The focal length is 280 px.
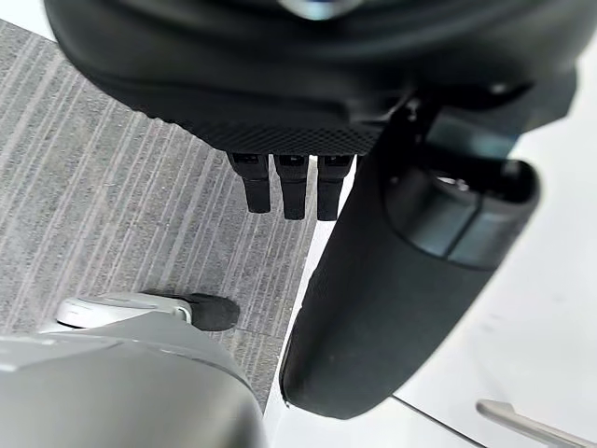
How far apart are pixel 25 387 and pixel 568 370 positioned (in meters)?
0.270

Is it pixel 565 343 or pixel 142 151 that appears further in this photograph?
pixel 142 151

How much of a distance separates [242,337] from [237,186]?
1.104 feet

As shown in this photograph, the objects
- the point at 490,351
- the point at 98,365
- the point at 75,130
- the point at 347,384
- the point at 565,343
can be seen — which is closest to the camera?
the point at 347,384

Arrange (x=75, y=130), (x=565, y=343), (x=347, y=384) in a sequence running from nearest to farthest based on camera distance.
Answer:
(x=347, y=384), (x=565, y=343), (x=75, y=130)

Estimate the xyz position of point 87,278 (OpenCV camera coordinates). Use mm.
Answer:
(-411, 77, 512)

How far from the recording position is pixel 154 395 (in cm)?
11.3

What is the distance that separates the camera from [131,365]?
0.403 ft

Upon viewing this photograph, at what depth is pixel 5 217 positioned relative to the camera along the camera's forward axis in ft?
1.569

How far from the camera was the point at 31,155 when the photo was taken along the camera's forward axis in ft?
1.652

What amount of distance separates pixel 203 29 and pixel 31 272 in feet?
2.155

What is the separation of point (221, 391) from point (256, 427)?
0.082ft

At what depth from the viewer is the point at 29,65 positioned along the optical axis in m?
0.514

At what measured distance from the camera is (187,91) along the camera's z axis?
0.049 meters

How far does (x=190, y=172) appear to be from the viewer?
1.999 feet

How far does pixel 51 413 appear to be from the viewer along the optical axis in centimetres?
9.3

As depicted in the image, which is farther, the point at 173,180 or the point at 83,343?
the point at 173,180

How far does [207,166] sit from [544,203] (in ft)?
1.955

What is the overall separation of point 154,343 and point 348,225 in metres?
0.199

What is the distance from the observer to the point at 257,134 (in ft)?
0.246

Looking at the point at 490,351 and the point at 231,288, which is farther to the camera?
the point at 231,288

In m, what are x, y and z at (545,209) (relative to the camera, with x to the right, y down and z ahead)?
(0.178, -0.021, 0.211)

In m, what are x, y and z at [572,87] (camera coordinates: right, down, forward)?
(0.046, -0.026, 0.048)
